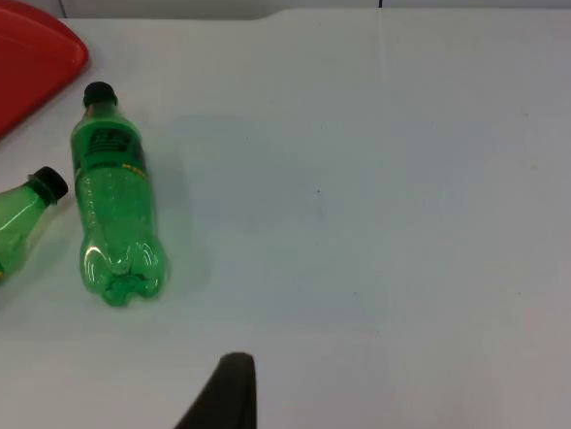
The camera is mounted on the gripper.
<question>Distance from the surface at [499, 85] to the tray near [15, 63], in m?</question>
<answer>It's about 0.522 meters.</answer>
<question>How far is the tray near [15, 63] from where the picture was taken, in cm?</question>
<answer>Somewhere near 65.9 centimeters.</answer>
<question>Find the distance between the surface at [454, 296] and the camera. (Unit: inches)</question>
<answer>Estimated at 17.9 inches.</answer>
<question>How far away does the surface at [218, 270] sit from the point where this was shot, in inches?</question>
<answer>It's roughly 18.7 inches from the lens.</answer>
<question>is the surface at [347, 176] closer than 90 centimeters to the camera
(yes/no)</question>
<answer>yes</answer>
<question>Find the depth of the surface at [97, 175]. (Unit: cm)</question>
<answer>The depth is 46.3 centimeters.</answer>
